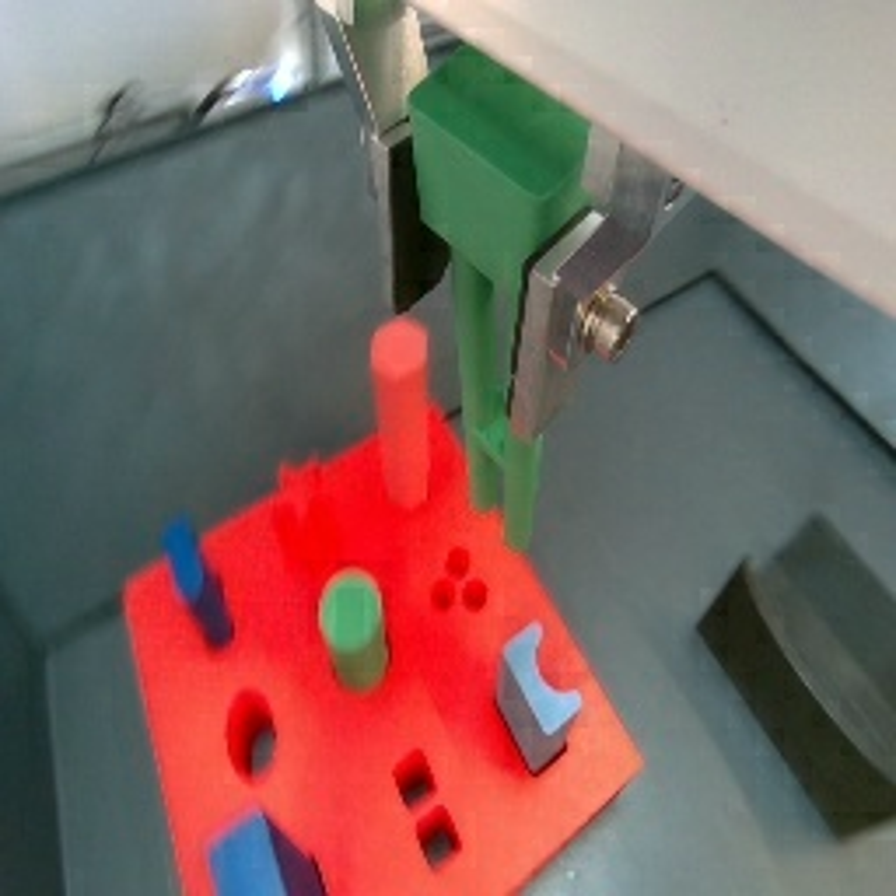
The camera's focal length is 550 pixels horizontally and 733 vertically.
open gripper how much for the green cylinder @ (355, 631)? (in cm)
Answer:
3.0 centimetres
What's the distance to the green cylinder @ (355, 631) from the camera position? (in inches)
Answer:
11.1 inches
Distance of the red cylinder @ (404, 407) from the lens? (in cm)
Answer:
31.1 centimetres
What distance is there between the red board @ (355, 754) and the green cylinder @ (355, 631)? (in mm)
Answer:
59 millimetres
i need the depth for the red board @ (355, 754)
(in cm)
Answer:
30.1 centimetres
